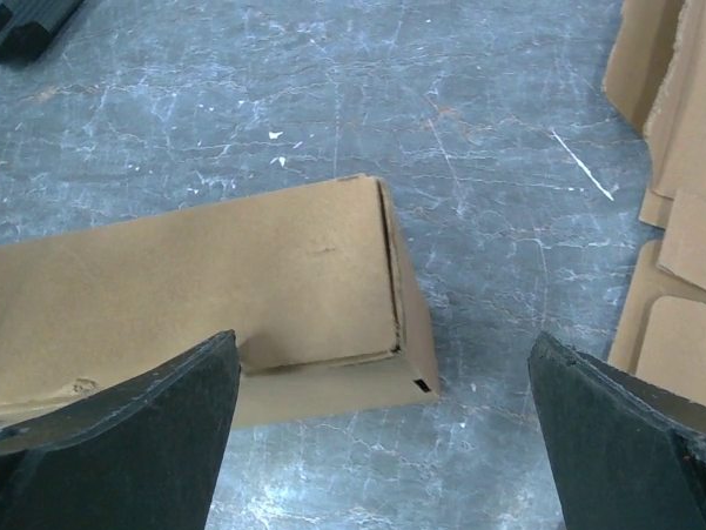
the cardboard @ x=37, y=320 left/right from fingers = Left: 12 centimeters
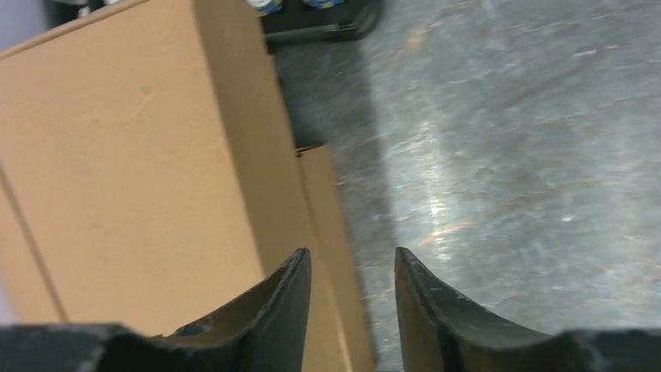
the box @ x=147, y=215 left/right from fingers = Left: 13 centimeters
